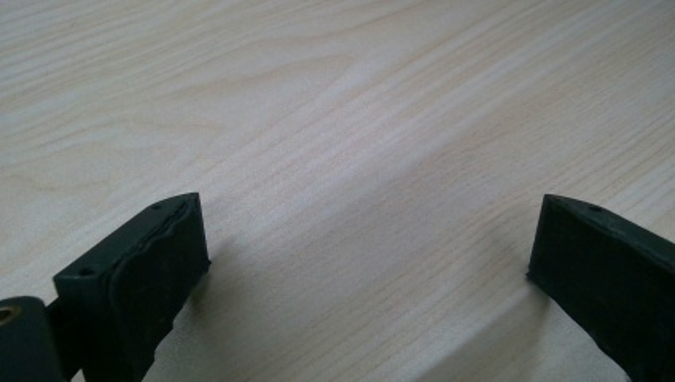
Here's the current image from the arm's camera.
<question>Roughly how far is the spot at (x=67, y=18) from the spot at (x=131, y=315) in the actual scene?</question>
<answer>approximately 150 millimetres</answer>
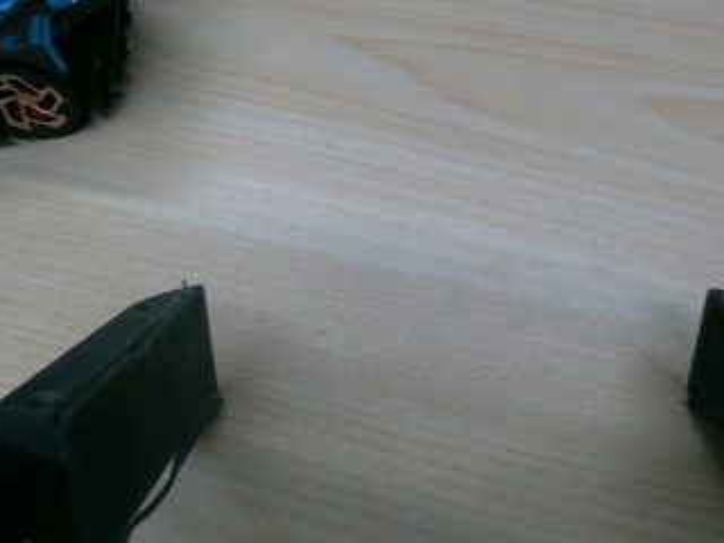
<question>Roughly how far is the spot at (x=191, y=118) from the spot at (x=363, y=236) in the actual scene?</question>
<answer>approximately 61 millimetres</answer>
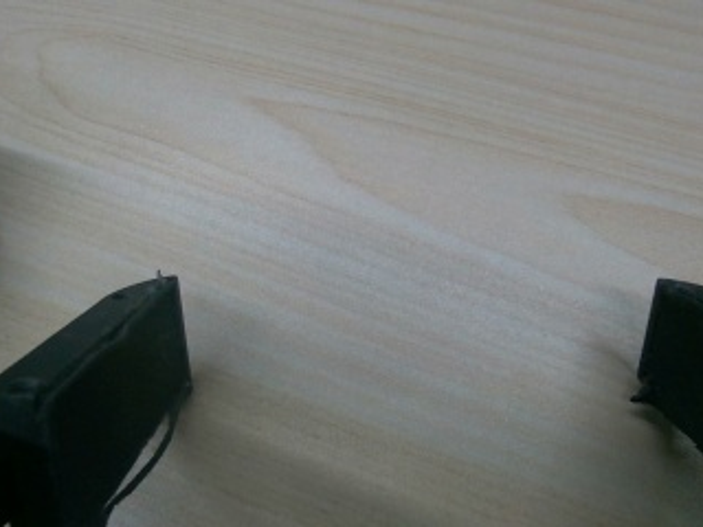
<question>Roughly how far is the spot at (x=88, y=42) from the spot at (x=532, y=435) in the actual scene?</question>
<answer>approximately 164 millimetres</answer>
